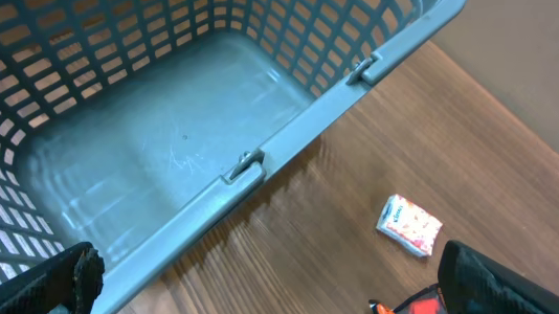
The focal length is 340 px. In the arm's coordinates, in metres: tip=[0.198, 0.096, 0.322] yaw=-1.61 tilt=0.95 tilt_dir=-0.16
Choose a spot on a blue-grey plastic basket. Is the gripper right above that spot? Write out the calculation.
Blue-grey plastic basket: pixel (148, 70)
Where the gripper would land: (223, 302)
Error right in the image ~ -0.125 m
Error up in the image ~ 0.288 m
Image right, in the arm's axes = (cos(yaw), sin(yaw)) = (cos(-1.61), sin(-1.61)) = (-0.039, -0.999)
Image up, in the arm's axes = (-sin(yaw), cos(yaw)) = (0.999, -0.039)
Move = error right * image right + error up * image up = -0.125 * (-0.039, -0.999) + 0.288 * (0.999, -0.039) = (0.293, 0.114) m
New position = tip + move = (0.198, 0.096) + (0.293, 0.114) = (0.491, 0.210) m
Distance to move = sqrt(0.293**2 + 0.114**2) = 0.314 m
Lined up (within 0.02 m)? 0.314 >= 0.02, so no
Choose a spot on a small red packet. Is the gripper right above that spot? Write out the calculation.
Small red packet: pixel (408, 224)
Where the gripper would land: (223, 302)
Error right in the image ~ 0.230 m
Error up in the image ~ 0.092 m
Image right, in the arm's axes = (cos(yaw), sin(yaw)) = (cos(-1.61), sin(-1.61)) = (-0.039, -0.999)
Image up, in the arm's axes = (-sin(yaw), cos(yaw)) = (0.999, -0.039)
Move = error right * image right + error up * image up = 0.230 * (-0.039, -0.999) + 0.092 * (0.999, -0.039) = (0.083, -0.233) m
New position = tip + move = (0.198, 0.096) + (0.083, -0.233) = (0.281, -0.137) m
Distance to move = sqrt(0.083**2 + (-0.233)**2) = 0.247 m
Lined up (within 0.02 m)? 0.247 >= 0.02, so no
